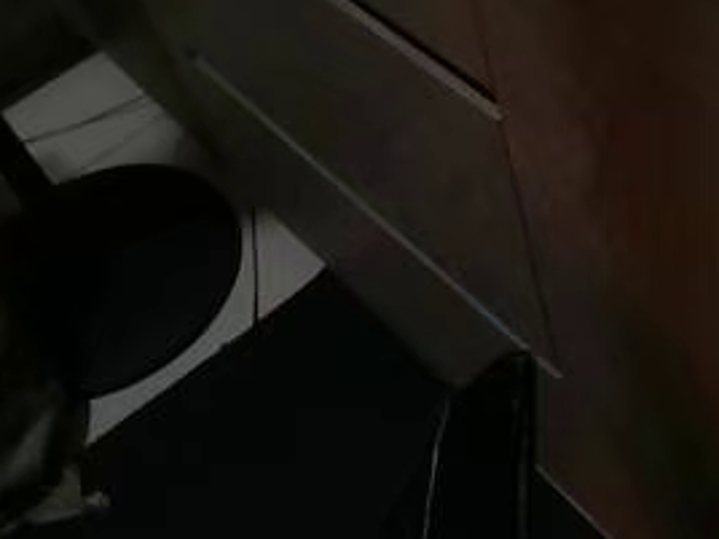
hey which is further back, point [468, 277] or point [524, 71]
Probably point [468, 277].
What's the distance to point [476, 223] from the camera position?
The depth is 60.0 centimeters.
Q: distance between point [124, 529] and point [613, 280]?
Roughly 70.3 centimeters.
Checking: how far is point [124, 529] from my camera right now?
Close to 106.5 centimeters.
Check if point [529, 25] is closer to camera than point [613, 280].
yes
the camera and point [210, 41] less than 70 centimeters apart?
no
